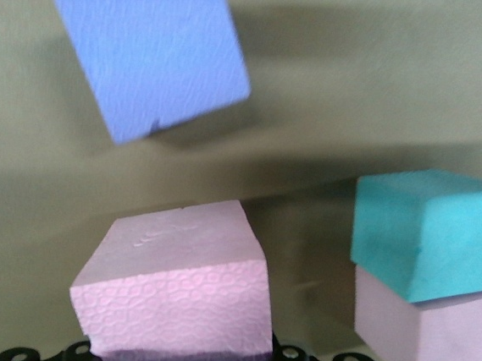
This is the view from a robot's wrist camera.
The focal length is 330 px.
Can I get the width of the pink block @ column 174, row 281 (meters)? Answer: I'd put it at 0.057 meters.
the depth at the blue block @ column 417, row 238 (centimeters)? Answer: It's 16.6 centimeters away.
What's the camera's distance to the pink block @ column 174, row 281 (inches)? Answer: That's 3.8 inches.
